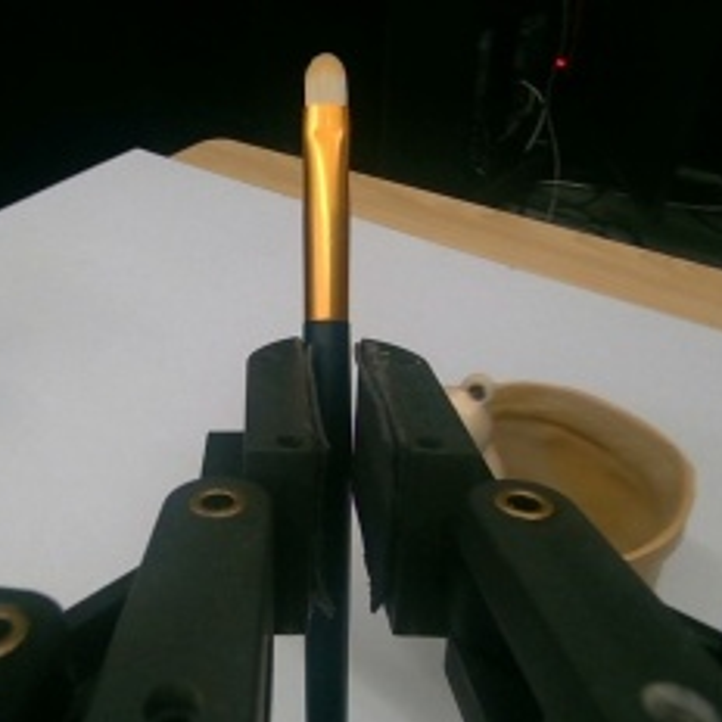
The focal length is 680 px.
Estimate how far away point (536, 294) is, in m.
0.406
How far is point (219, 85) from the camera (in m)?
1.362
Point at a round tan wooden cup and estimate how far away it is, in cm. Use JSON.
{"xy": [611, 468], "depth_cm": 22.9}
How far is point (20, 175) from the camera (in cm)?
114.2
